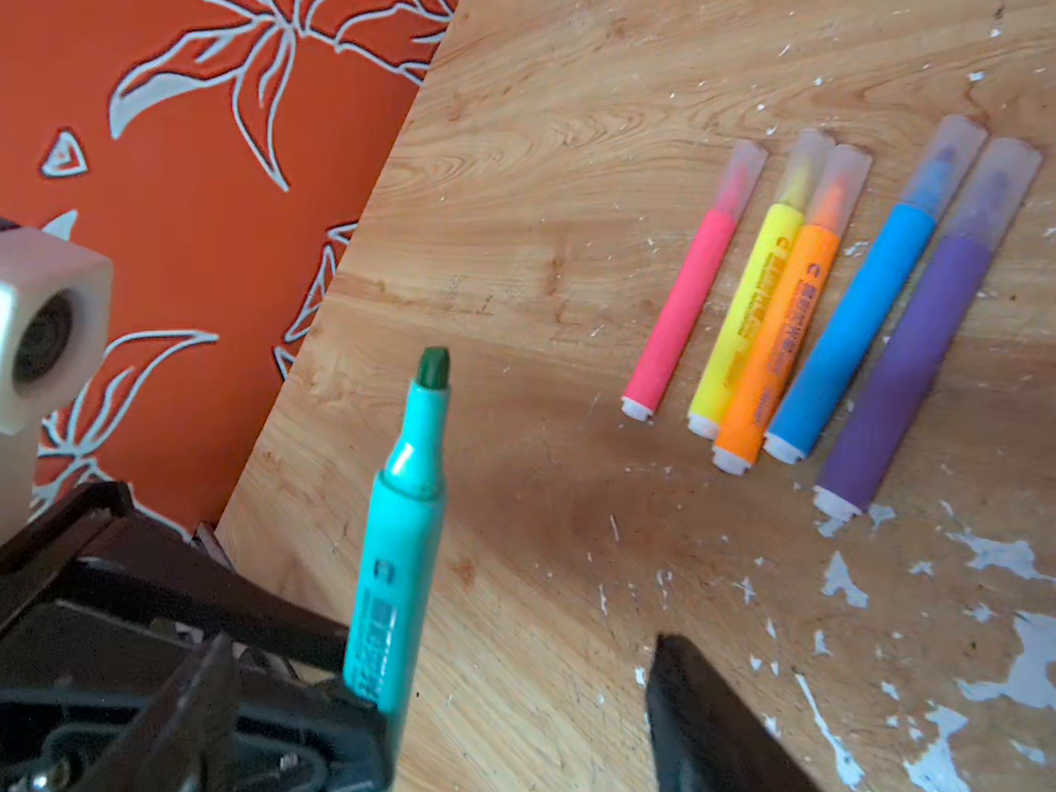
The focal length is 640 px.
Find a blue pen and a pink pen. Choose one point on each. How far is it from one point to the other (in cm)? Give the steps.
Blue pen: at (834, 361), depth ≈ 23.1 cm
Pink pen: at (688, 294), depth ≈ 29.4 cm
Offset across the image ≈ 3.7 cm
Depth offset = 29.4 - 23.1 = 6.3 cm
Straight-line distance = √(offset across the image² + depth offset²) = √(3.7² + 6.3²) = 7.3 cm
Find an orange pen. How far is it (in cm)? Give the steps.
Pixel: (846, 165)
Edges: (727, 472), (853, 147)
Size in the image = √((853 - 727)² + (472 - 147)²) = 349 px
True size ≈ 13.5 cm
Distance from the camera = focal length · true size / size in the image = 640 · 13.5 / 349 = 24.8 cm
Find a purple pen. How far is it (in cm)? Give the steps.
Pixel: (903, 378)
Edges: (831, 516), (1020, 141)
Size in the image = √((1020 - 831)² + (516 - 141)²) = 420 px
True size ≈ 13.5 cm
Distance from the camera = focal length · true size / size in the image = 640 · 13.5 / 420 = 20.6 cm
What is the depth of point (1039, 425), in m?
0.189
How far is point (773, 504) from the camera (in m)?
0.237
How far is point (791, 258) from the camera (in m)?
0.260
